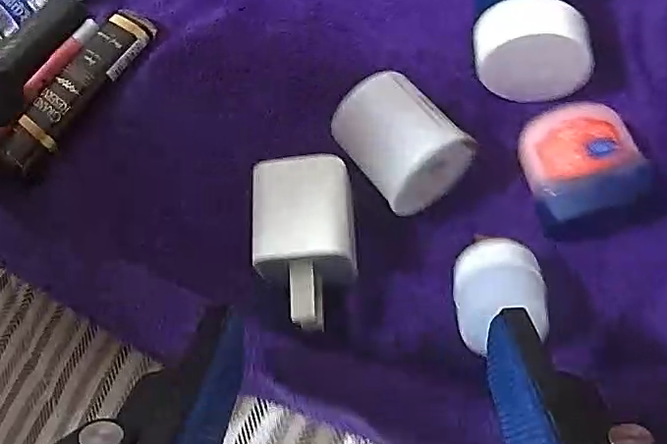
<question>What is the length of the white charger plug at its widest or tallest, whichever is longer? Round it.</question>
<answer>around 2 inches</answer>
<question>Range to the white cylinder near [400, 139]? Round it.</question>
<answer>around 6 inches</answer>
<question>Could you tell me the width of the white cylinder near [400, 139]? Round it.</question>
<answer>around 1 inch</answer>
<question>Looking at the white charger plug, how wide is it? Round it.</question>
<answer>around 1 inch</answer>
